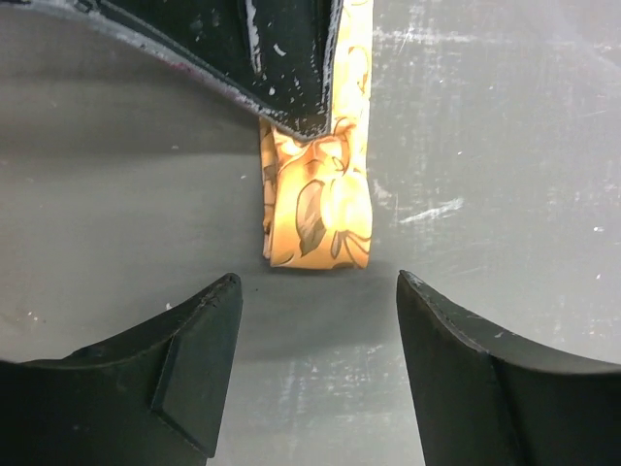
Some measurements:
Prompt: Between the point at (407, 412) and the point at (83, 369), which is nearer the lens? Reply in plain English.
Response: Between the point at (83, 369) and the point at (407, 412), the one more in the foreground is the point at (83, 369).

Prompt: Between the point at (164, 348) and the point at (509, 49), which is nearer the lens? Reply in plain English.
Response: Between the point at (509, 49) and the point at (164, 348), the one more in the foreground is the point at (164, 348).

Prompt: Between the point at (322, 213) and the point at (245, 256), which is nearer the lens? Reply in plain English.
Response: Between the point at (245, 256) and the point at (322, 213), the one more in the foreground is the point at (322, 213).

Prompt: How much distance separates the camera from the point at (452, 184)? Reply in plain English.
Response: The point at (452, 184) lies at roughly 0.157 m from the camera.

